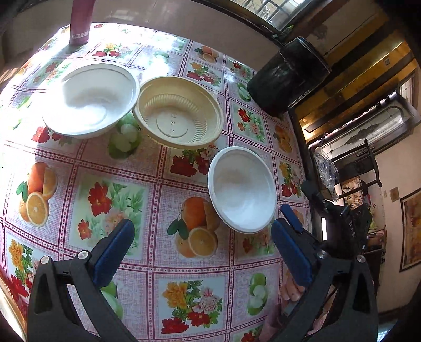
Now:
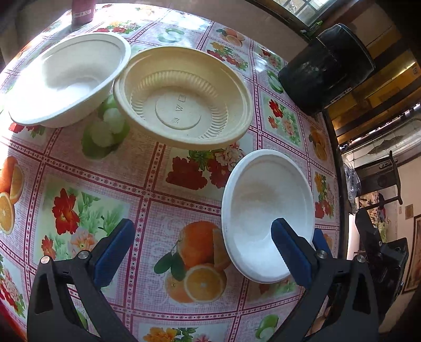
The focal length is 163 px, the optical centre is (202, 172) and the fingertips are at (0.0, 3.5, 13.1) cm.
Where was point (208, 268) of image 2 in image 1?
[203, 230]
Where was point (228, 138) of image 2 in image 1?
[208, 141]
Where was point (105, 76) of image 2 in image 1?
[121, 102]
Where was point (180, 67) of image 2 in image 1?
[170, 91]
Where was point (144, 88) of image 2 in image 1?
[147, 109]
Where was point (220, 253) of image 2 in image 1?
[210, 219]
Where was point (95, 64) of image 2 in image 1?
[107, 89]
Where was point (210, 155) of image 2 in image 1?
[196, 153]
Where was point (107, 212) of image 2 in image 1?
[133, 194]
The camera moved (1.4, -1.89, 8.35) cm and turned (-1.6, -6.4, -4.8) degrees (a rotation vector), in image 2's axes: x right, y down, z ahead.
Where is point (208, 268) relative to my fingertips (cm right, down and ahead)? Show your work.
Match in image 1: (203, 230)
Lens distortion: too large to triangulate
Depth ≈ 14.1 cm
Right of the camera ≈ 0.5 cm
Down from the camera ≈ 9.6 cm
From the fingertips = (right, down, depth) - fingertips = (0.5, 9.6, 14.1) - (0.0, 3.5, 13.1) = (0.5, 6.1, 1.0) cm
Would the fingertips close on that exact spot? no
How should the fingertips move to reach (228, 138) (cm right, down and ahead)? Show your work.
Match in image 1: (208, 141)
Lens distortion: small
Corrected for the turn = (208, 141) rotated by (1.6, 6.4, 4.8) degrees = (229, 137)
Disparity in x = 229 - 228 = 1 px, too small to triangulate
Depth ≈ 13.1 cm
Right of the camera = (x - centre x) · depth / focal length = (228 - 202) · 13.1 / 163 = 2.1 cm
Down from the camera = (y - centre y) · depth / focal length = (138 - 172) · 13.1 / 163 = -2.7 cm
From the fingertips = (right, down, depth) - fingertips = (2.1, -2.7, 13.1) - (0.0, 3.5, 13.1) = (2.1, -6.2, 0.0) cm
Would the fingertips close on that exact spot? no
